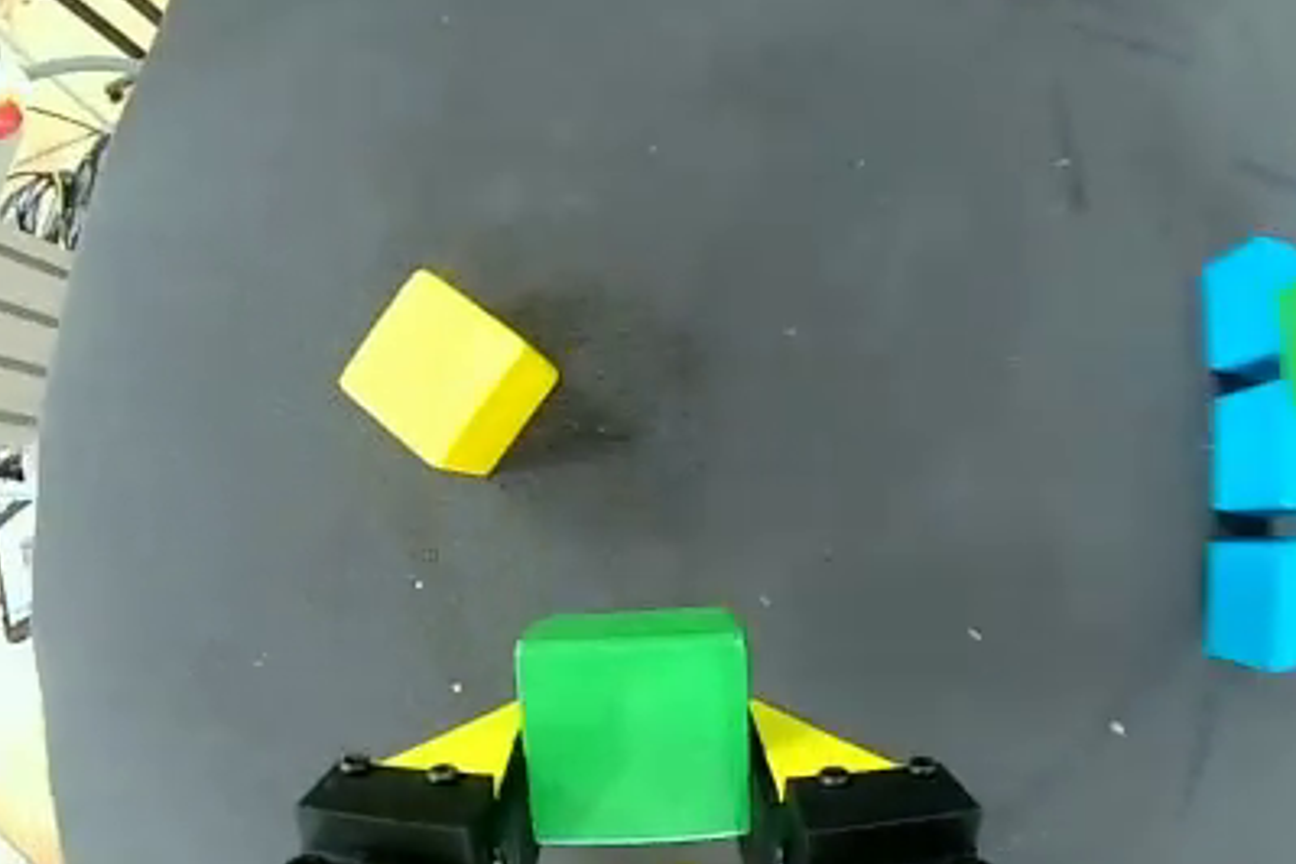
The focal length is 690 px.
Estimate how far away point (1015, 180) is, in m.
0.15
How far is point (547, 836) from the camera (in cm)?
8.2
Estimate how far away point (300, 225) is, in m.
0.17
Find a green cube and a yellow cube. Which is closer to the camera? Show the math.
Green cube: at (631, 696), depth ≈ 8.3 cm
Yellow cube: at (436, 371), depth ≈ 12.6 cm
Depths: 8.3 < 12.6
Answer: green cube
